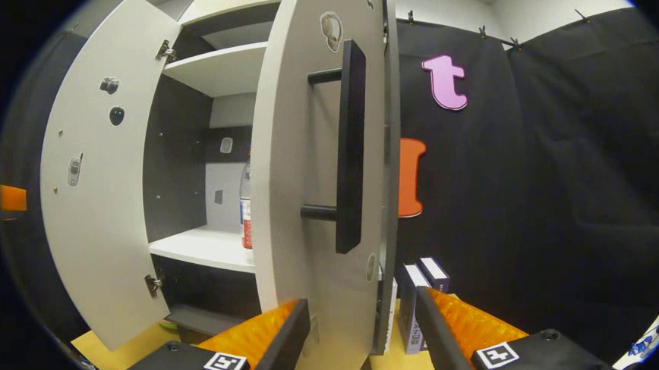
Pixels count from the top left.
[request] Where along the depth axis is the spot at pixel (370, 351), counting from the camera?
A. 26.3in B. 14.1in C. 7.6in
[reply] B
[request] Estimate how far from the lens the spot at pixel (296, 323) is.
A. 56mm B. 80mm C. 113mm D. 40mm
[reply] C
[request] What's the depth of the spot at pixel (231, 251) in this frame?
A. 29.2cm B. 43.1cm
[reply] B
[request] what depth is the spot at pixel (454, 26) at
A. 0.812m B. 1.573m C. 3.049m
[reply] A
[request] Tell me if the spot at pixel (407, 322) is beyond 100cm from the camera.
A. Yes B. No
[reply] B
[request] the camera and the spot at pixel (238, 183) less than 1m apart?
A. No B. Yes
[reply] B
